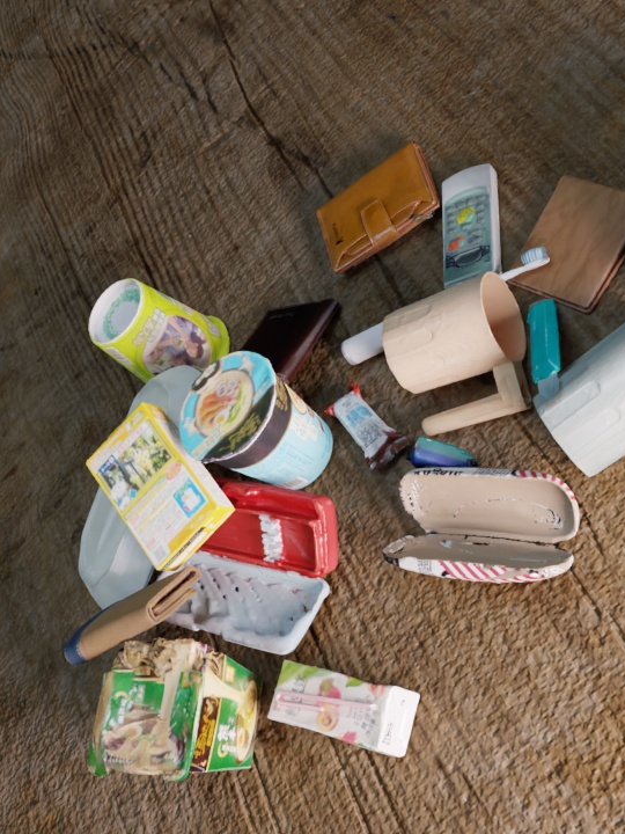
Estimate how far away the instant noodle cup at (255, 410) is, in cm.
100.0
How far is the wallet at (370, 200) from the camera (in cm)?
110.2
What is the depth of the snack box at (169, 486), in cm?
99.3
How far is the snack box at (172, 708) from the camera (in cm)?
92.1
